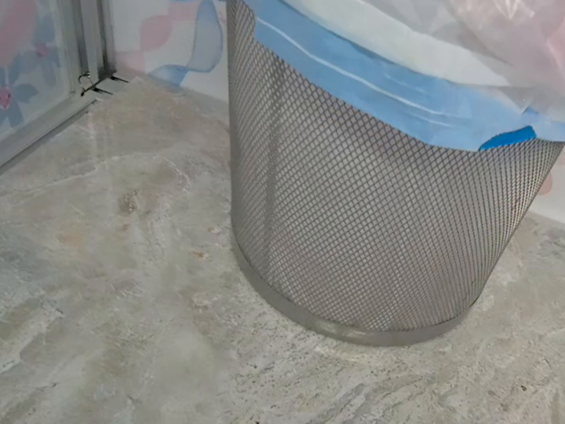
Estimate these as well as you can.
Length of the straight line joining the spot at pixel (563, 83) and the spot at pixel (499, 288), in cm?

25.7

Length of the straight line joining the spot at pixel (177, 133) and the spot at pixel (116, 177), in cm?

8.0

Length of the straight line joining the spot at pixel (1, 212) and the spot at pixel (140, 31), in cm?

26.3

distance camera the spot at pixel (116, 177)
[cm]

48.7

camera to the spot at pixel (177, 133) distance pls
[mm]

544

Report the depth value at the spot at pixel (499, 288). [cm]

42.9

